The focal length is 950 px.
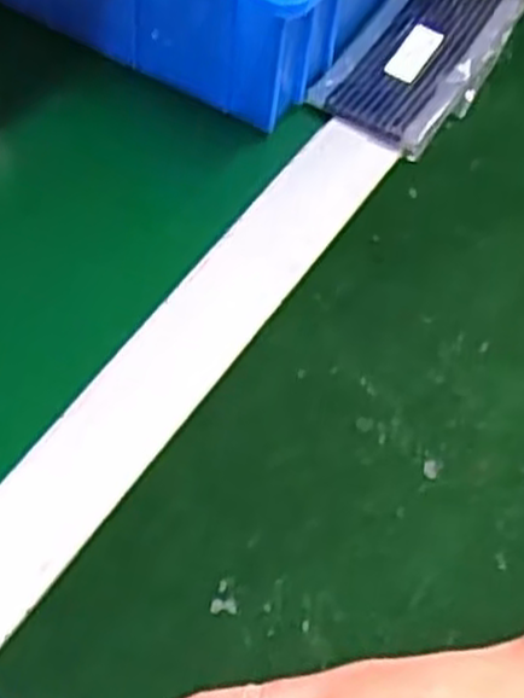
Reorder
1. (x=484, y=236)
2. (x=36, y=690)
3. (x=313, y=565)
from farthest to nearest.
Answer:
(x=484, y=236) → (x=313, y=565) → (x=36, y=690)

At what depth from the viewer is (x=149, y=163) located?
47.2cm

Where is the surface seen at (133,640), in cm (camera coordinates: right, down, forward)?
(-4.5, 10.2, 33.0)

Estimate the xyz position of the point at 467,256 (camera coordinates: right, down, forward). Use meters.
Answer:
(0.091, -0.041, 0.432)

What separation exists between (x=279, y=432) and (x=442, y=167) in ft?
0.536

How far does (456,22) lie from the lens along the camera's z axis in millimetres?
493

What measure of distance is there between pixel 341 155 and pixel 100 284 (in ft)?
0.457

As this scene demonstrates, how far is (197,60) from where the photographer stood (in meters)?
0.461

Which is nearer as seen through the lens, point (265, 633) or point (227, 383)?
point (265, 633)

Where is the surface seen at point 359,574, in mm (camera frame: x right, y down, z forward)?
(35, 82, 351)

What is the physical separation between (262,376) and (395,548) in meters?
0.087

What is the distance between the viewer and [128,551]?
346 millimetres

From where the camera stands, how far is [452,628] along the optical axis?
0.340m

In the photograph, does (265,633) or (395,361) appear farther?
(395,361)

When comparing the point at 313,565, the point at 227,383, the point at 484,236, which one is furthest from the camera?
the point at 484,236

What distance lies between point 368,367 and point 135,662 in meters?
0.152

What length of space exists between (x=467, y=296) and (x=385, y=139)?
3.71 inches

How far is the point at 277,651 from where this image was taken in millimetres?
333

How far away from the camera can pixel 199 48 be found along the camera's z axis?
1.485 ft

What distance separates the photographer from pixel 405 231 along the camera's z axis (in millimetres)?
440

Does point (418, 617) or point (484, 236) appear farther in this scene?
point (484, 236)

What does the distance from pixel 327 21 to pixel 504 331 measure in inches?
6.49

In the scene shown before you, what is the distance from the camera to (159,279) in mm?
495
